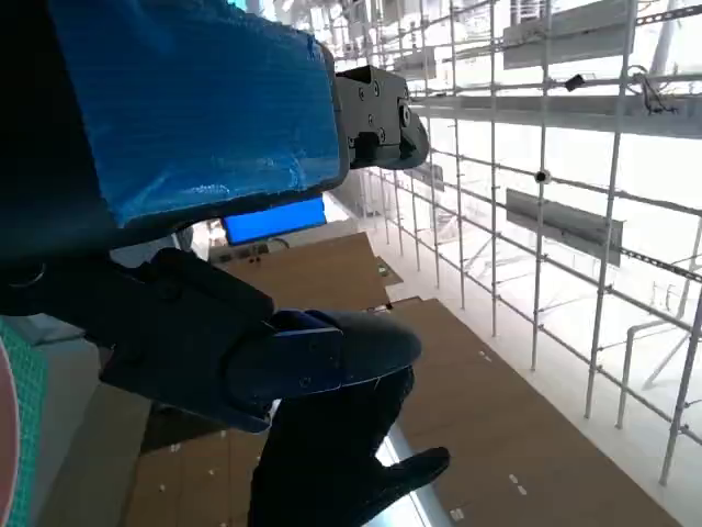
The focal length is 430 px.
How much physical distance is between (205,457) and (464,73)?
10.777 feet

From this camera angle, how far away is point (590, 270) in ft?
8.918

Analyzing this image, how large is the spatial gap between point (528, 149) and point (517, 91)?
1.276 ft

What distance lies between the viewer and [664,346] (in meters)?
2.504

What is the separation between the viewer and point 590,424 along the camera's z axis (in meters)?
2.549

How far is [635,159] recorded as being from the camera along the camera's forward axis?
222.5 cm

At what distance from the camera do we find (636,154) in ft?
7.258

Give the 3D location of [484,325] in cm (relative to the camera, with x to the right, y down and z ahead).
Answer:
(111.2, 49.0, 354.9)

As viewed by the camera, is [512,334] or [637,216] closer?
[637,216]

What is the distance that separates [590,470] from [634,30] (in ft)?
6.812

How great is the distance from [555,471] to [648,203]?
1431 millimetres

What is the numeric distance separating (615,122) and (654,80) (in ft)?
0.858

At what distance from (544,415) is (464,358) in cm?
63.9

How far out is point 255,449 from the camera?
8.791 feet

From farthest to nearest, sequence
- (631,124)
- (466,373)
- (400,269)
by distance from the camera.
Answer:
(400,269)
(466,373)
(631,124)

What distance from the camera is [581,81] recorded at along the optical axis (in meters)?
2.300

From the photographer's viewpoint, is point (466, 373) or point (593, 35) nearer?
point (593, 35)

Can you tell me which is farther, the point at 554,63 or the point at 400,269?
the point at 400,269

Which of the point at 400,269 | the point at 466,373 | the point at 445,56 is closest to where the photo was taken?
the point at 466,373

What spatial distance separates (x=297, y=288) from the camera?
4137 millimetres

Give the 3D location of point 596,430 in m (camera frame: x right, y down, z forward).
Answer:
(1.449, 0.968, 2.503)

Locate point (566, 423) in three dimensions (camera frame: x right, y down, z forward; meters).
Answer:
(1.167, 0.845, 2.295)

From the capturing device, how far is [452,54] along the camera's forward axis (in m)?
3.294
